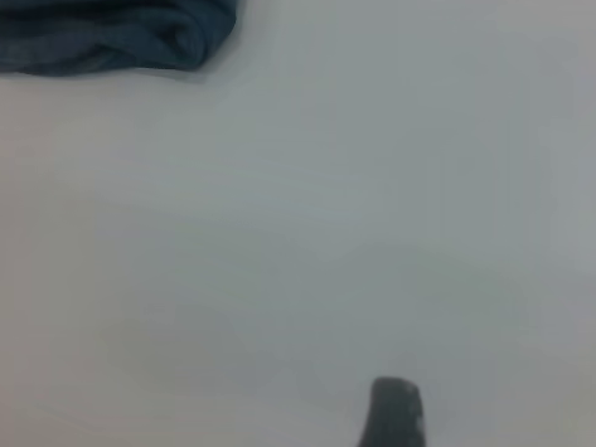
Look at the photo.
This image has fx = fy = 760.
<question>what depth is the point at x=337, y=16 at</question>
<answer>Roughly 0.573 m</answer>
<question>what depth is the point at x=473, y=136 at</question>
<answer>Roughly 0.507 m</answer>
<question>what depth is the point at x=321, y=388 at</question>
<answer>Roughly 0.419 m</answer>
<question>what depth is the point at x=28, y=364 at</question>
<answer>Roughly 0.437 m</answer>
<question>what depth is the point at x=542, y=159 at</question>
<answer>Roughly 0.494 m</answer>
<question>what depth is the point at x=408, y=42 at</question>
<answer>Roughly 0.556 m</answer>
